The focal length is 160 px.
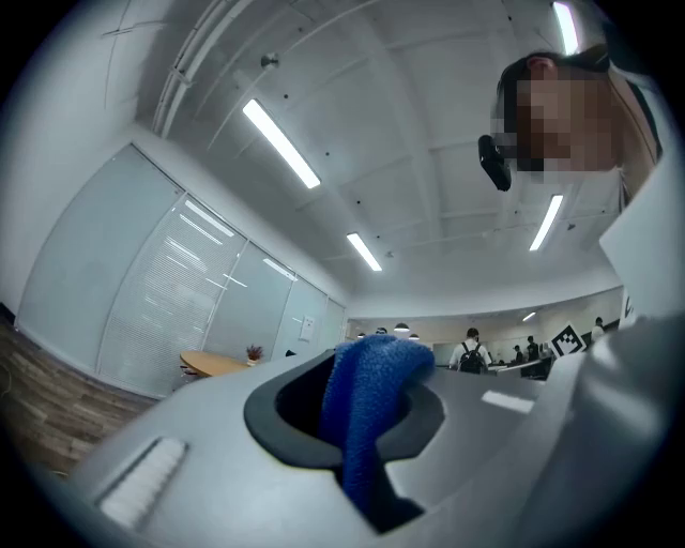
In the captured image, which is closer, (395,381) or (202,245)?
(395,381)

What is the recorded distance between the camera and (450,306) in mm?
3140

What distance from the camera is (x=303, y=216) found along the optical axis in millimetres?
3350

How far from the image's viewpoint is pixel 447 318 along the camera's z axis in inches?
125.42

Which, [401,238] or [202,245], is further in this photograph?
[401,238]

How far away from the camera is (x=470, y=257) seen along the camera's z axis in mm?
3305

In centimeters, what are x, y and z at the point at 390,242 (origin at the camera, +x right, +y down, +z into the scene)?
(127.8, -70.2, 380.9)

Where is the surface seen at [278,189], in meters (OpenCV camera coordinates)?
(-1.143, -1.574, 2.837)

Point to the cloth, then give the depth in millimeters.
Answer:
[370,400], 65 millimeters

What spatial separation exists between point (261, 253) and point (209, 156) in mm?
1716

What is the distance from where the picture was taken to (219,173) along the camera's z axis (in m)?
1.857

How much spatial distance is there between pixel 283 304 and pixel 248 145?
2771 mm

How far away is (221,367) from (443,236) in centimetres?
440.0

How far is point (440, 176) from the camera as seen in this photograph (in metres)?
2.218

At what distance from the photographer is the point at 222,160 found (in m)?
1.864

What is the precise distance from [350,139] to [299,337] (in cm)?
349.0

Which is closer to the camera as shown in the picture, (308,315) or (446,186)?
(446,186)

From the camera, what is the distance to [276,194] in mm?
2788
